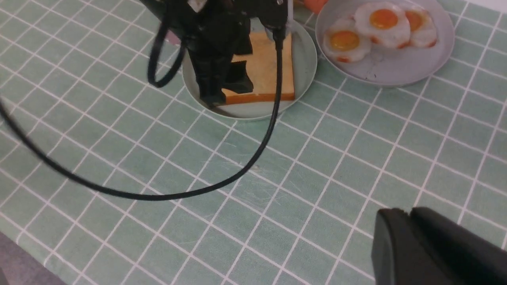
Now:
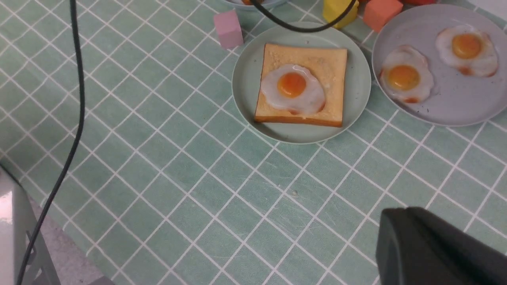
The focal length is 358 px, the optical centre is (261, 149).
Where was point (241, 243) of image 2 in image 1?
[208, 224]
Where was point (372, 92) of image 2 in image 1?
[320, 65]
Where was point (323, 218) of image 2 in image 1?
[287, 187]
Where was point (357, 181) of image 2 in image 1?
[317, 147]
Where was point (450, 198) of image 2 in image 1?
[408, 150]
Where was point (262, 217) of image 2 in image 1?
[226, 195]
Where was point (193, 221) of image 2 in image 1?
[155, 211]
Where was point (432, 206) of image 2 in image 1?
[392, 159]
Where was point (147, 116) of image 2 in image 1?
[98, 116]
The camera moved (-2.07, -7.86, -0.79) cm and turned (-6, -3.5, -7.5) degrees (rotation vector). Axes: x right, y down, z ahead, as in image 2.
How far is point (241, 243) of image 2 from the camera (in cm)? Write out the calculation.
In image 1: (208, 224)
Lens distortion: small
With the camera's turn undone = (208, 224) rotated by (6, 3.5, 7.5) degrees = (224, 179)
Disparity in y = 179 - 243 = -64 px
Pixels from centre = 179 - 149 = 30 px
Depth = (focal length · move down - pixels from centre · move ahead) / disparity = (358 · (-7.86) - 30 · (-0.79)) / (-64) = (-2813.88 - (-23.7)) / (-64) = -2790.18 / (-64) = 43.6 cm
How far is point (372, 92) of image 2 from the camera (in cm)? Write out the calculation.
In image 1: (320, 65)
Lens distortion: small
With the camera's turn undone = (320, 65) rotated by (6, 3.5, 7.5) degrees = (358, 33)
Disparity in y = 33 - 92 = -59 px
Pixels from centre = 33 - 149 = -116 px
Depth = (focal length · move down - pixels from centre · move ahead) / disparity = (358 · (-7.86) - (-116) · (-0.79)) / (-59) = (-2813.88 - 91.64) / (-59) = -2905.52 / (-59) = 49.2 cm
